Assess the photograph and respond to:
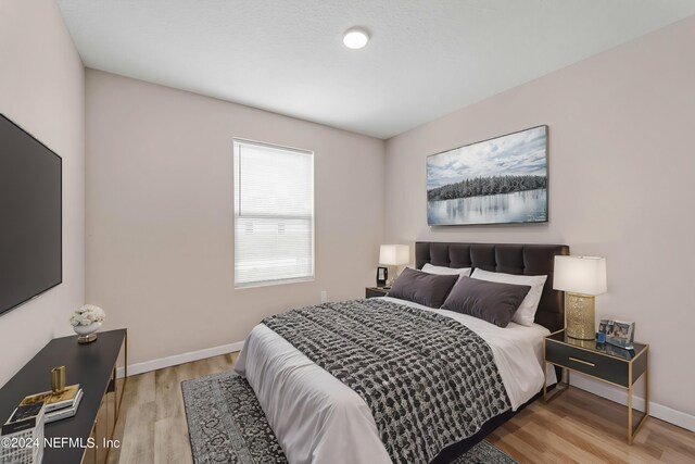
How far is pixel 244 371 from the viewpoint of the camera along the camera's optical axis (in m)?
2.54

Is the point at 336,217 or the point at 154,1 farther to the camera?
the point at 336,217

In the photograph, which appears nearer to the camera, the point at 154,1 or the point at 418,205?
the point at 154,1

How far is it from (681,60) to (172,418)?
425 cm

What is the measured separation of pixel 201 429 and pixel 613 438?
104 inches

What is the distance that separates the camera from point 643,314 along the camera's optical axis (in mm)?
2240

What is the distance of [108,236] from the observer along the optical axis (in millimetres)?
2727

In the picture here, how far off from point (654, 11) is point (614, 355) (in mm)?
2225

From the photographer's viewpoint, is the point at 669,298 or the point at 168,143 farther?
the point at 168,143

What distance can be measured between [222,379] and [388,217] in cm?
296

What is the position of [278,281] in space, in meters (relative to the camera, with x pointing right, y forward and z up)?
(-0.84, 3.74, -0.61)

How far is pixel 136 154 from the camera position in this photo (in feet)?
9.36

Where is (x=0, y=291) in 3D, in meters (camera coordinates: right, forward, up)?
(-1.35, 1.20, -0.23)

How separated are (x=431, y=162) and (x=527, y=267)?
1655 mm

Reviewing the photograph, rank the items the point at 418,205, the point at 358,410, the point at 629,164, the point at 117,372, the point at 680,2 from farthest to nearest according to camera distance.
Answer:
the point at 418,205 > the point at 117,372 > the point at 629,164 > the point at 680,2 > the point at 358,410

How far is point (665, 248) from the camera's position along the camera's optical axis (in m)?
2.14

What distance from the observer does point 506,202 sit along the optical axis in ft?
9.98

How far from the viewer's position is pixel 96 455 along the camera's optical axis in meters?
1.35

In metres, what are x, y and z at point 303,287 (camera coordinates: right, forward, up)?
(-0.55, 3.89, -0.70)

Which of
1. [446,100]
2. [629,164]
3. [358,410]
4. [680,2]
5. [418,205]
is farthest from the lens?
[418,205]

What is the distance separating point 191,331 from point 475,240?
3.12 m

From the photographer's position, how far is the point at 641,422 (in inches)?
82.9

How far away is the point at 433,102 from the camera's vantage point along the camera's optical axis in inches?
132
